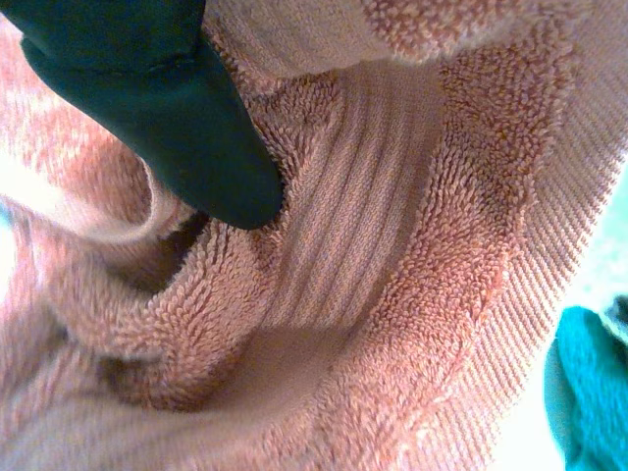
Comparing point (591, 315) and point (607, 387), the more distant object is point (591, 315).
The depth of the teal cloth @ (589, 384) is 23 cm.
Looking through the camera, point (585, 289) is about 52 cm away.
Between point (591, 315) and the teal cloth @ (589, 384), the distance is 12 cm.
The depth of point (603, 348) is 26 cm.
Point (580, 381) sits 23 cm from the camera.
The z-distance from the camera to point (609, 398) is 21 cm.
